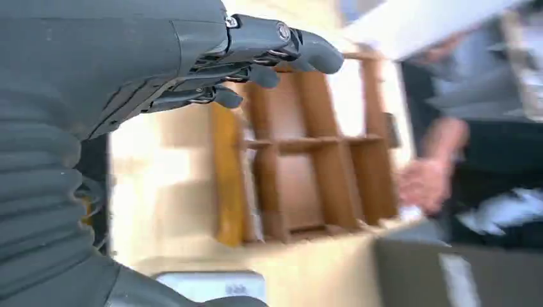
**From where this photo was taken, how far away is the spot at (107, 250)?**
approx. 26.3 centimetres

**Range to the spot at (216, 219)?**
approx. 32.2 centimetres

**If I drew a straight line from the spot at (107, 250) to the spot at (216, 219), how long would it be?**
approx. 11.1 centimetres

